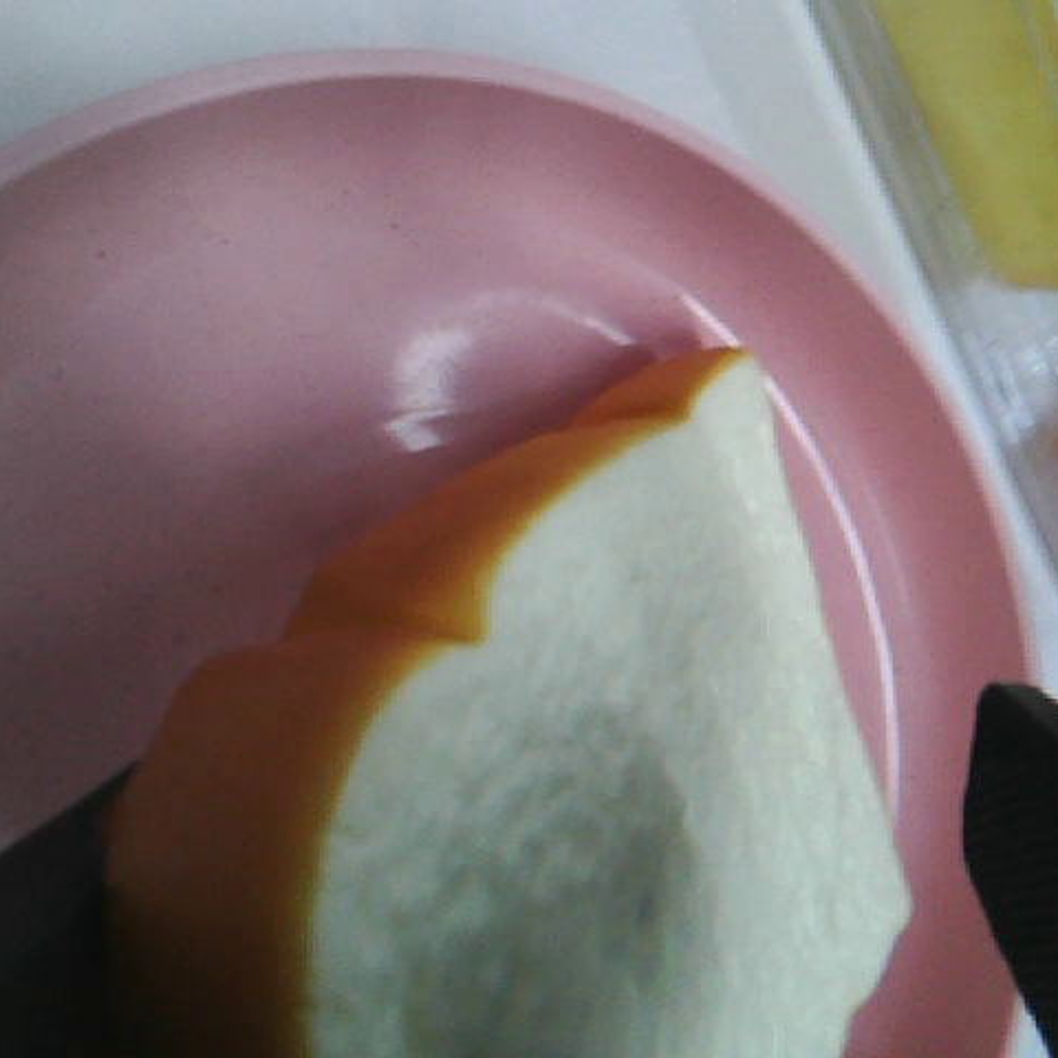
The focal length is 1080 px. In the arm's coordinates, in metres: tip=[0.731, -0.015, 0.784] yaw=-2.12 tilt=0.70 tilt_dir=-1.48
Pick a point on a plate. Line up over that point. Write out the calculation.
Plate: at (250, 298)
Where the gripper would land: (428, 700)
Gap right in the picture: about -0.027 m
Gap up in the picture: about 0.056 m
Picture right, in the arm's axes = (cos(yaw), sin(yaw)) = (cos(-2.12), sin(-2.12)) = (-0.522, -0.853)
Picture up, in the arm's axes = (-sin(yaw), cos(yaw)) = (0.853, -0.522)
Move = gap right * picture right + gap up * picture up = -0.027 * (-0.522, -0.853) + 0.056 * (0.853, -0.522) = (0.062, -0.006) m
New position = tip + move = (0.731, -0.015) + (0.062, -0.006) = (0.793, -0.021) m
Distance to move = sqrt(0.062^2 + (-0.006)^2) = 0.062 m
Lined up to begin with (within 0.02 m)? 0.062 >= 0.02, so no
